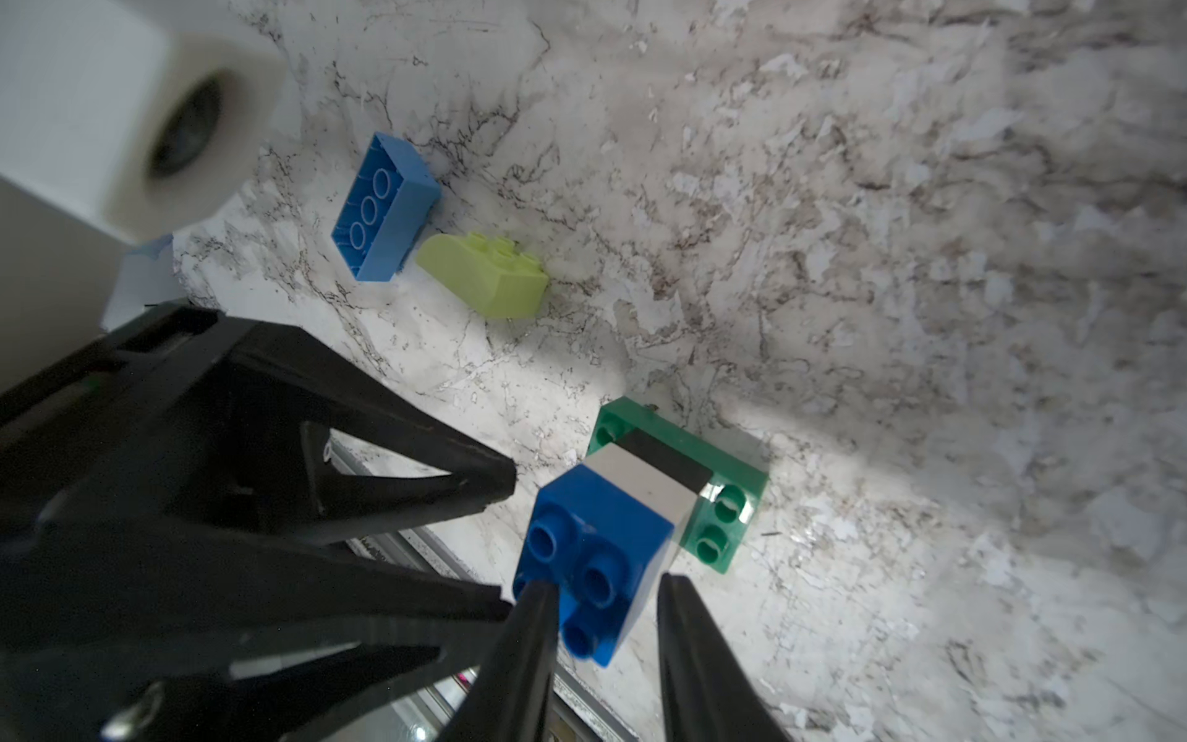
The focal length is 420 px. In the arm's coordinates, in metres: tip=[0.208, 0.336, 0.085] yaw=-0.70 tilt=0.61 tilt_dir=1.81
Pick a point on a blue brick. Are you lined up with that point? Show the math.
Blue brick: pixel (598, 533)
Spot straight below the gripper: (599, 605)
Error right in the picture ≈ 0.000 m
Error up in the picture ≈ 0.017 m
Picture right, in the arm's axes = (cos(yaw), sin(yaw)) = (cos(-0.70), sin(-0.70)) = (0.765, -0.644)
Picture up, in the arm's axes = (-sin(yaw), cos(yaw)) = (0.644, 0.765)
Move = error right · picture right + error up · picture up = 0.000 · (0.765, -0.644) + 0.017 · (0.644, 0.765) = (0.011, 0.013) m
New position = tip + move = (0.208, 0.336) + (0.011, 0.013) = (0.219, 0.349) m
Distance to move = √(0.011² + 0.013²) = 0.017 m
Lined up (within 0.02 m)? 0.017 < 0.02, so yes
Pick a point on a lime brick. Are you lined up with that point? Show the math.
Lime brick: pixel (489, 282)
Spot straight below the gripper: (599, 605)
Error right in the picture ≈ -0.076 m
Error up in the picture ≈ 0.073 m
Picture right, in the arm's axes = (cos(yaw), sin(yaw)) = (cos(-0.70), sin(-0.70)) = (0.765, -0.644)
Picture up, in the arm's axes = (-sin(yaw), cos(yaw)) = (0.644, 0.765)
Move = error right · picture right + error up · picture up = -0.076 · (0.765, -0.644) + 0.073 · (0.644, 0.765) = (-0.011, 0.105) m
New position = tip + move = (0.208, 0.336) + (-0.011, 0.105) = (0.197, 0.441) m
Distance to move = √((-0.011)² + 0.105²) = 0.106 m
Lined up (within 0.02 m)? 0.106 ≥ 0.02, so no
